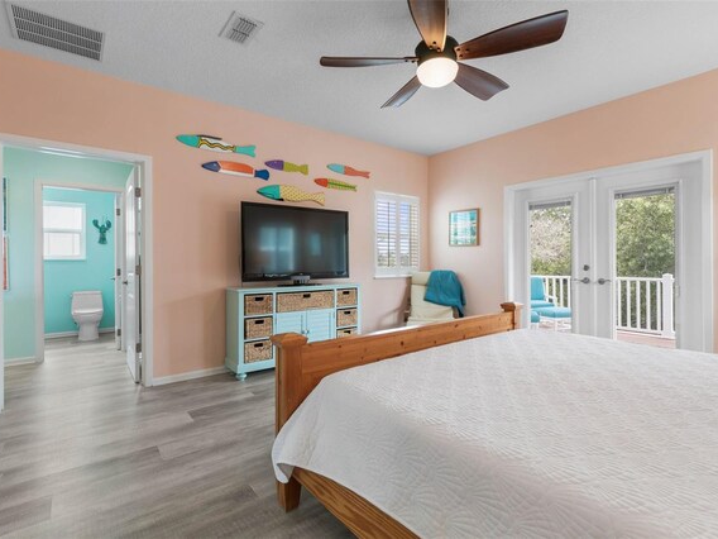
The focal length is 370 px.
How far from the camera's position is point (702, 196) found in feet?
9.72

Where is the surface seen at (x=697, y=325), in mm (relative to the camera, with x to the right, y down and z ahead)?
(2827, 470, 3039)

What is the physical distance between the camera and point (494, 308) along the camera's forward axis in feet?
14.5

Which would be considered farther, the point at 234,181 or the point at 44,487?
the point at 234,181

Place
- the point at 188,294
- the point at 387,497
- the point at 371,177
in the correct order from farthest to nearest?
the point at 371,177
the point at 188,294
the point at 387,497

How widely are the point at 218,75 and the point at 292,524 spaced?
124 inches

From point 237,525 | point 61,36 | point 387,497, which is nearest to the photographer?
point 387,497

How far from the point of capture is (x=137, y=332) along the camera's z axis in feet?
10.9

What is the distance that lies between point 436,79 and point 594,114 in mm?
2286

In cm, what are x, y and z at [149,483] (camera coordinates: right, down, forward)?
(-104, 107, 186)

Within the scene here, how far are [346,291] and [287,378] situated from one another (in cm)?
247

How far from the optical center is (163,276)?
3332 millimetres

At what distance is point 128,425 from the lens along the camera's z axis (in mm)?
2494

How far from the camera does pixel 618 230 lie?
349 centimetres

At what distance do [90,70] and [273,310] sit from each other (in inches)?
95.8

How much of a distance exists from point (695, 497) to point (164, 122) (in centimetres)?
397

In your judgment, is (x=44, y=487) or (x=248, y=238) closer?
(x=44, y=487)

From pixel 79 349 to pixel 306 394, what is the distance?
4.44 metres

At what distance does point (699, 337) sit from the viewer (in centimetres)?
302

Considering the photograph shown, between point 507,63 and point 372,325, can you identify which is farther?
point 372,325

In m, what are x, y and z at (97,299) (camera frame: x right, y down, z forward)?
(-3.84, 0.44, 5.50)

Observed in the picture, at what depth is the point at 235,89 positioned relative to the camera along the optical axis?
10.7ft

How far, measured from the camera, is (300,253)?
3.91 meters
